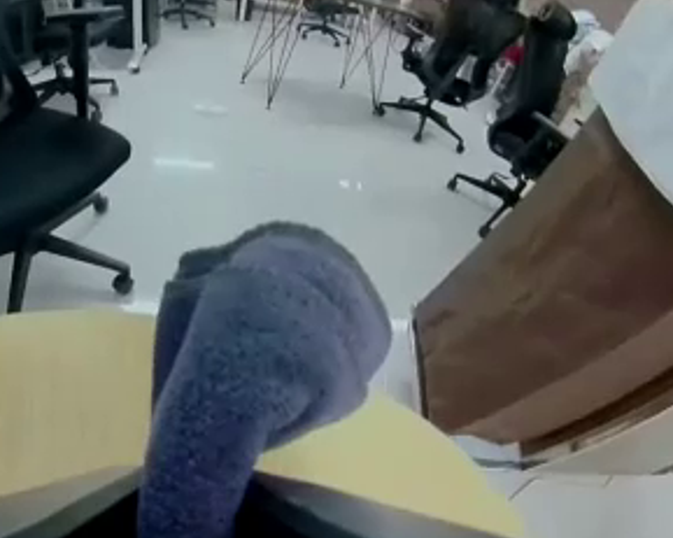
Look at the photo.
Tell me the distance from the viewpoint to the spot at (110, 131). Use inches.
Roughly 27.6 inches.

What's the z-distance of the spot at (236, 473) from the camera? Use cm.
It's roughly 7.0 centimeters from the lens.

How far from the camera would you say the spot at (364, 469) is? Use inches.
I'd estimate 7.2 inches.

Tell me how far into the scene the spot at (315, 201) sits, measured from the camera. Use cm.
Looks like 159.0 centimeters.

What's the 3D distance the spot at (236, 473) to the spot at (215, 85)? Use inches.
100.2 inches

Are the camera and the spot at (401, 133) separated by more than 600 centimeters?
no

